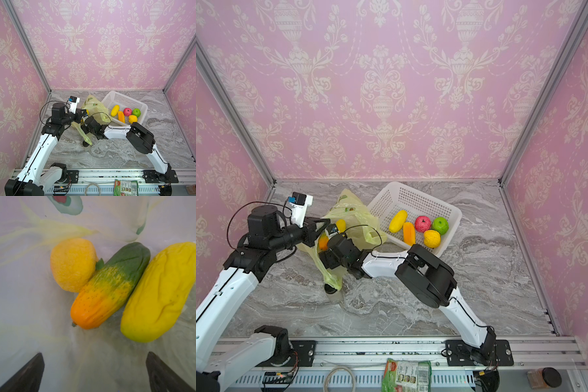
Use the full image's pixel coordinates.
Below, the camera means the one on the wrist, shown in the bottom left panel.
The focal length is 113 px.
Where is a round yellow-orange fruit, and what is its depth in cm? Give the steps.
Pixel: (73, 264)
Opposite edges: (56, 281), (91, 242)
Size in the image = √((91 − 56)² + (281 − 242)²) = 52 px
Physical size ≈ 6.1 cm
Depth = focal length × physical size / size in the image = 113 × 6.1 / 52 = 13.3 cm
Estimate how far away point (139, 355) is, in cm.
12.2
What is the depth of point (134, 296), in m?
0.114
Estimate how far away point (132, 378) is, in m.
0.116
